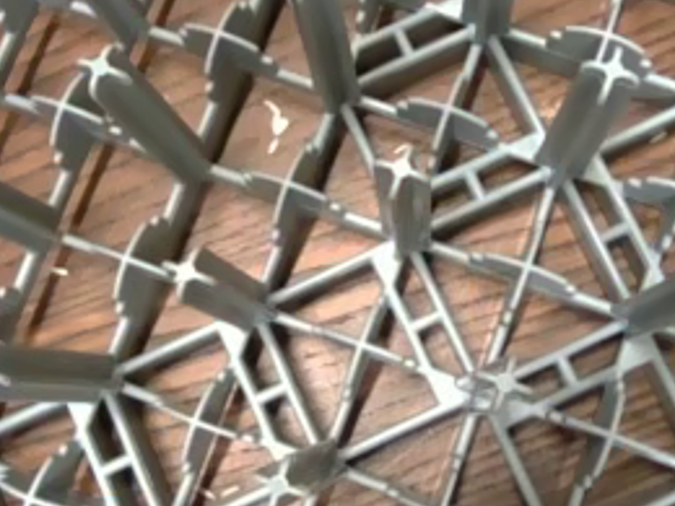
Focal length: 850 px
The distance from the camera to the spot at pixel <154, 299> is 0.275 m.
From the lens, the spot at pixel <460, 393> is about 0.251 m away.
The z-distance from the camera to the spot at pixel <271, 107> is 0.287 m.
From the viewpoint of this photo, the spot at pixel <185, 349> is 0.264 m away.
